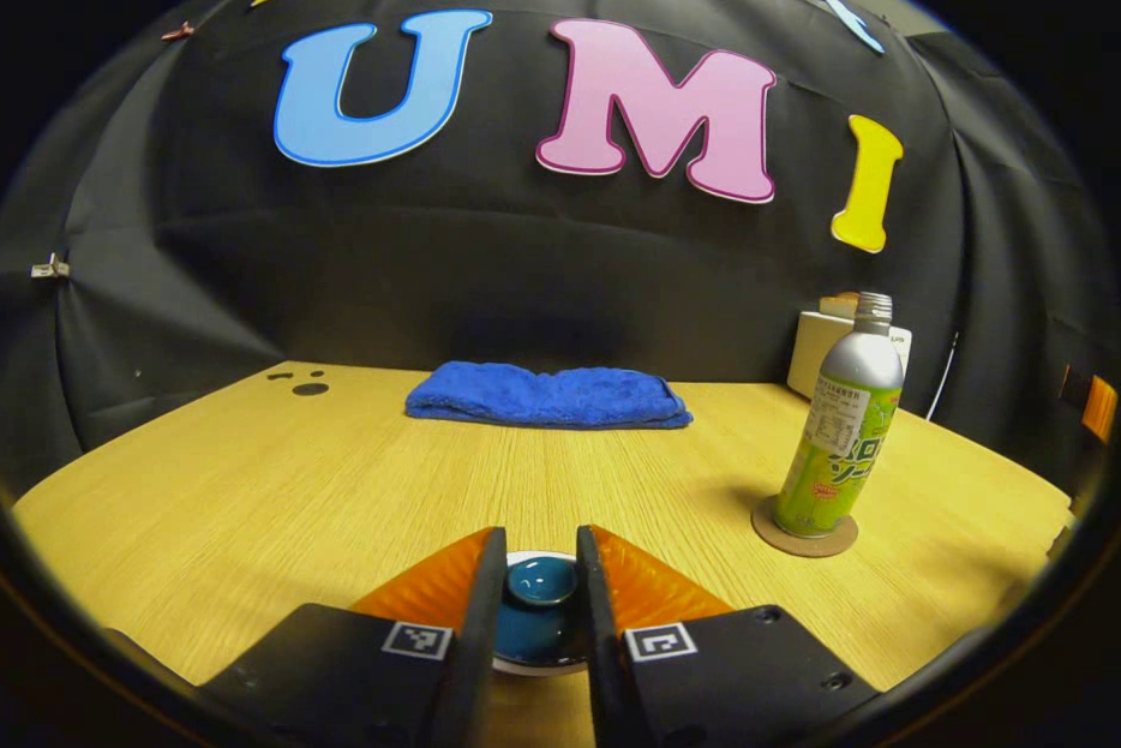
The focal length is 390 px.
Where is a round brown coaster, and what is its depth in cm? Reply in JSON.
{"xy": [835, 543], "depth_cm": 19.4}
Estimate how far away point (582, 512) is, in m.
0.275
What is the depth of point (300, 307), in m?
0.555
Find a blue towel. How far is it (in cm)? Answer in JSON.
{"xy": [589, 399], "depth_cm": 50.2}
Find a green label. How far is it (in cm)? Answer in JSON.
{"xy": [851, 413], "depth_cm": 18.4}
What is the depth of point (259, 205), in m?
0.443
